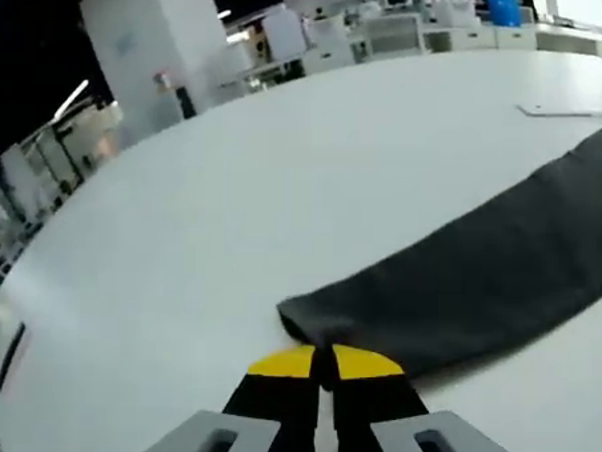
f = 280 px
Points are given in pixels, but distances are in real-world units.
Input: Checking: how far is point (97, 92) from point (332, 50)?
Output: Approximately 2583 mm
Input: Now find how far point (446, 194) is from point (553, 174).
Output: Approximately 119 mm
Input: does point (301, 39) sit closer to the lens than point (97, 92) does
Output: Yes
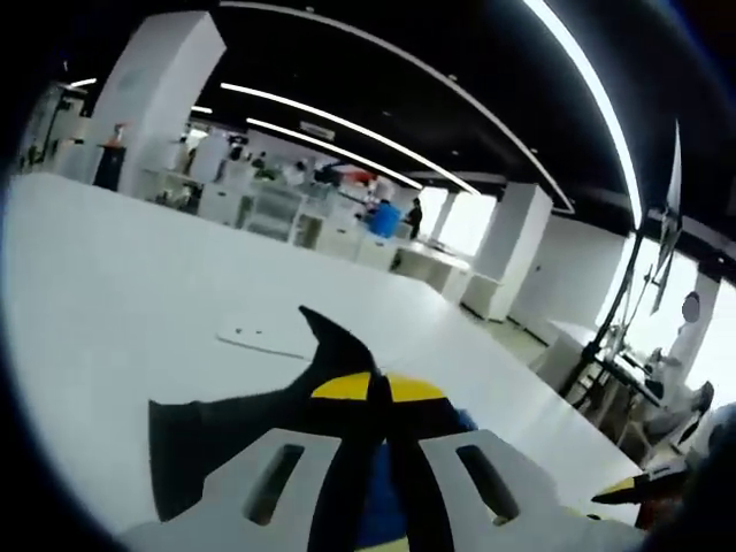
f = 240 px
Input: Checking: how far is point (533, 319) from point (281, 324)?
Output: Approximately 4655 mm
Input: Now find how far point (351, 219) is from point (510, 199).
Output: Approximately 3069 mm
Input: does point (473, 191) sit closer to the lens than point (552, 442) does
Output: No
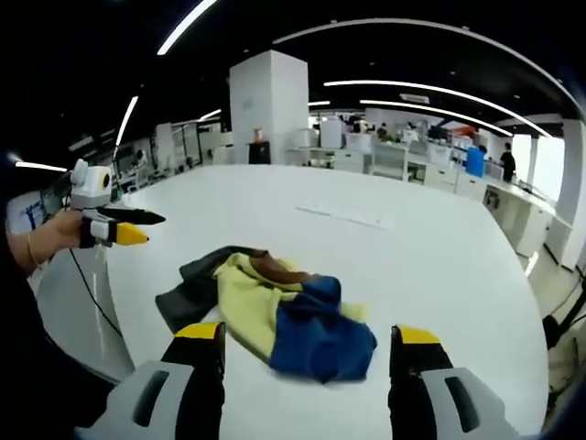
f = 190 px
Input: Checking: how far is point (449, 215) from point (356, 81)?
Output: Approximately 5364 mm
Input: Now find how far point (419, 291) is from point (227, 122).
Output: Approximately 3941 mm
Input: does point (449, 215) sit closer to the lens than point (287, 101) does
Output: Yes
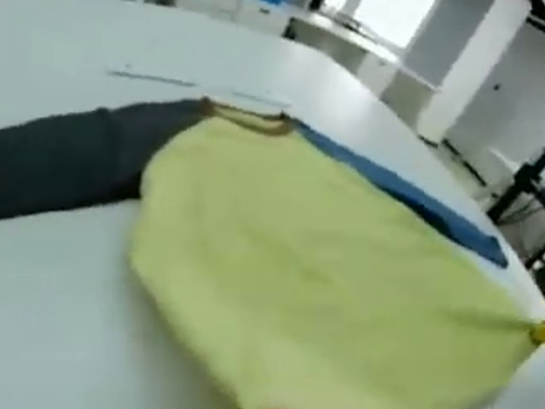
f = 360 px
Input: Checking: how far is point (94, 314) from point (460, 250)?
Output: Approximately 466 mm
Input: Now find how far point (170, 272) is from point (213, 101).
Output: Approximately 312 mm
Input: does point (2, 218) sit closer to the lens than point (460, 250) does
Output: Yes
